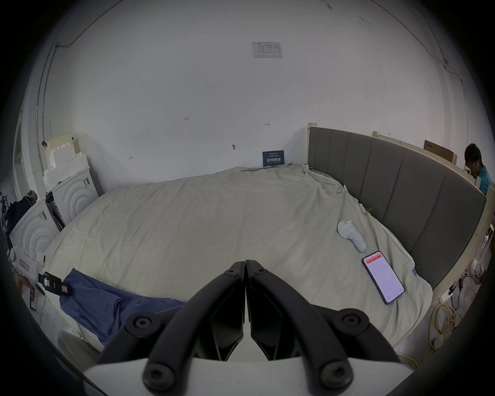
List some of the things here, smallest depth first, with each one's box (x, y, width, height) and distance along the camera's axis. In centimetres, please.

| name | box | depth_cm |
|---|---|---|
| white handheld controller | [337, 220, 29, 32] | 40.1 |
| dark blue sign | [262, 150, 22, 17] | 115.7 |

